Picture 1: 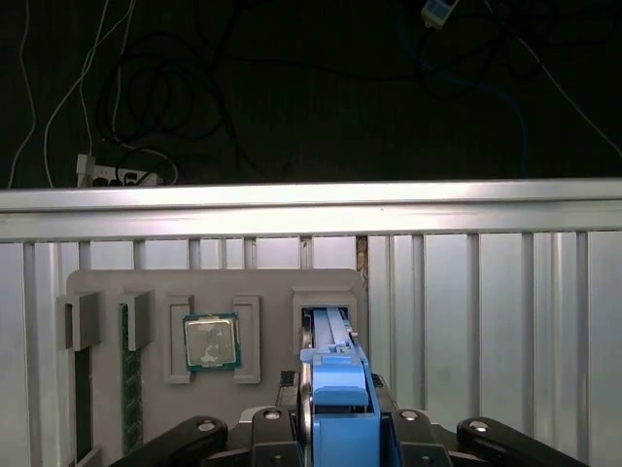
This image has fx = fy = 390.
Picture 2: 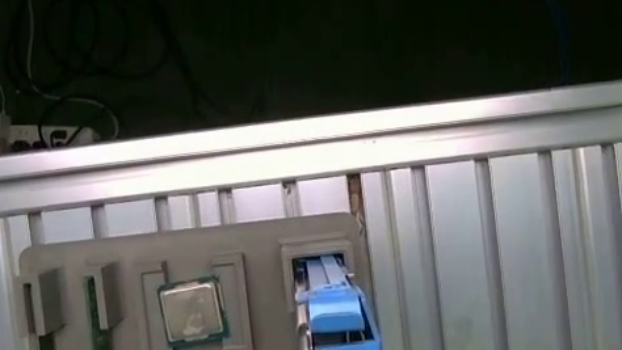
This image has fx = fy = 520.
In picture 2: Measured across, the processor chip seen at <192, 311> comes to 3.5 cm.
